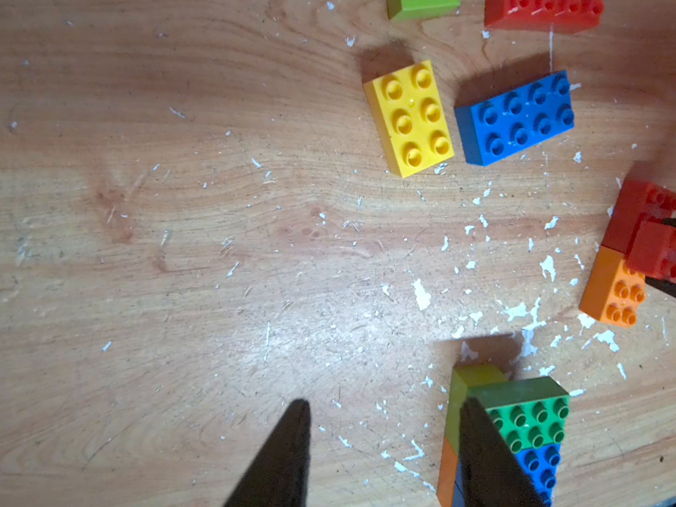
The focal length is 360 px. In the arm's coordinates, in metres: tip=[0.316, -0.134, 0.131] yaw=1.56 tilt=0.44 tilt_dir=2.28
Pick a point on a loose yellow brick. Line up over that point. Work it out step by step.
Loose yellow brick: pixel (409, 120)
Where the gripper would land: (316, 273)
Offset right in the picture ~ 0.045 m
Offset up in the picture ~ 0.076 m
Picture right, in the arm's axes = (cos(yaw), sin(yaw)) = (cos(1.56), sin(1.56)) = (0.011, 1.000)
Picture up, in the arm's axes = (-sin(yaw), cos(yaw)) = (-1.000, 0.011)
Move = offset right * picture right + offset up * picture up = 0.045 * (0.011, 1.000) + 0.076 * (-1.000, 0.011) = (-0.076, 0.046) m
New position = tip + move = (0.316, -0.134) + (-0.076, 0.046) = (0.240, -0.088) m
Length of the move = sqrt((-0.076)**2 + 0.046**2) = 0.089 m
Lined up before the move (within 0.02 m)? 0.089 >= 0.02, so no
